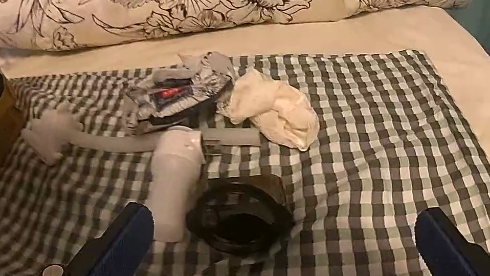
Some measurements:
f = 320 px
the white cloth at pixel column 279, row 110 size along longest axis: 0.08 m
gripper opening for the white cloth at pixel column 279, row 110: 0.05 m
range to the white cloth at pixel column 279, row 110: 0.28 m
